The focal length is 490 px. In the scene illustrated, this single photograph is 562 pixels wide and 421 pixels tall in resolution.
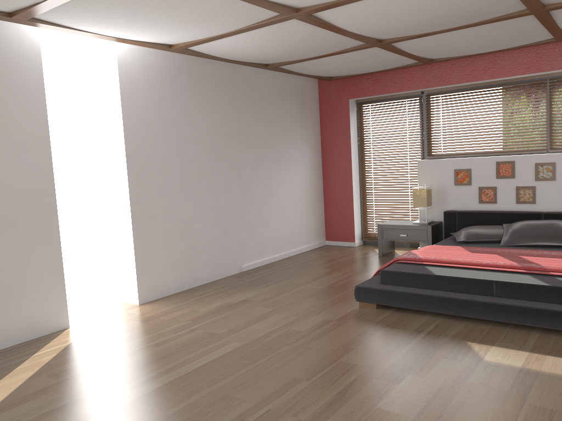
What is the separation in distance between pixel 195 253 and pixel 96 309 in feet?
3.76

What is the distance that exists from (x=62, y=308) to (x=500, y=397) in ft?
10.9

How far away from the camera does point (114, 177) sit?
15.3 ft

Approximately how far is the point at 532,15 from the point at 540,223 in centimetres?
199

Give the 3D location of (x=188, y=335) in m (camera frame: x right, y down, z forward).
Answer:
(-0.71, 0.96, 3.74)

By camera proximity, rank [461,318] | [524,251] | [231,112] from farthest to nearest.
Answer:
[231,112] > [524,251] > [461,318]

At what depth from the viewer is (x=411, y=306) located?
3.89 m

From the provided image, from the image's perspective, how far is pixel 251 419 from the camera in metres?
2.46

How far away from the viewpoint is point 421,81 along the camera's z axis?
6.19 m

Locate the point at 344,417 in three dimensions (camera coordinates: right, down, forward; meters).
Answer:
(0.32, 1.03, 2.42)

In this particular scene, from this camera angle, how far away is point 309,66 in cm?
558

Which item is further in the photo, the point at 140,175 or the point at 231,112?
the point at 231,112

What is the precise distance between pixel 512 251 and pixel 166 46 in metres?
3.65

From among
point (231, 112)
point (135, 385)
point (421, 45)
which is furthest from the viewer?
point (231, 112)

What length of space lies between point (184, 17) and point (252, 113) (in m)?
2.56

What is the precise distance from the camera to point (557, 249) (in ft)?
15.1

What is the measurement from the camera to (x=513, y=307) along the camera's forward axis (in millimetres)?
3429

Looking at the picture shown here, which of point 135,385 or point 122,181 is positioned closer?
point 135,385

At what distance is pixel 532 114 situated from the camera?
566 cm

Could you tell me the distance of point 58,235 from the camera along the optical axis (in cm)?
401

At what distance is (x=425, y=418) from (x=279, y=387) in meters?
0.82

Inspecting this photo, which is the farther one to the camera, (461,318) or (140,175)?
(140,175)

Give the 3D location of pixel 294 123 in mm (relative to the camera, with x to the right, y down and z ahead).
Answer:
(184, -1189, 6650)
